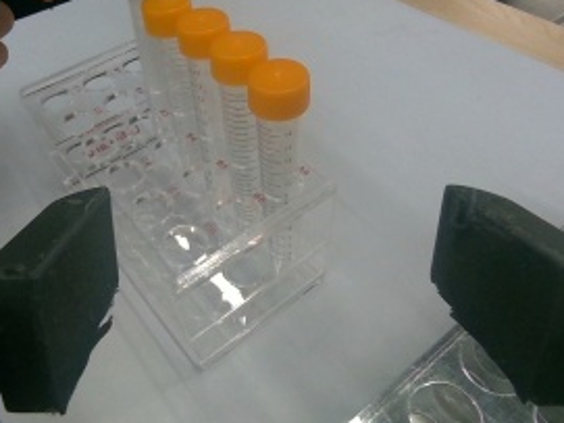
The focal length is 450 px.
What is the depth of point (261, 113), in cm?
14.9
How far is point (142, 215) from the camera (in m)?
0.19
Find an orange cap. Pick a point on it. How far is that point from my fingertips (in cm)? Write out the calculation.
Where the fingertips would meet: pixel (278, 245), depth ≈ 11.2 cm
Orange cap: pixel (277, 82), depth ≈ 14.5 cm
Forward = object depth - fingertip depth = 14.5 - 11.2 = 3.3 cm
Right of the fingertips ≈ 0.2 cm
Down from the fingertips ≈ -5.0 cm
Straight-line distance = sqrt(forward^2 + right^2 + down^2) = sqrt(3.3^2 + 0.2^2 + (-5.0)^2) = 6.0 cm
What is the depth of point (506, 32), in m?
0.41
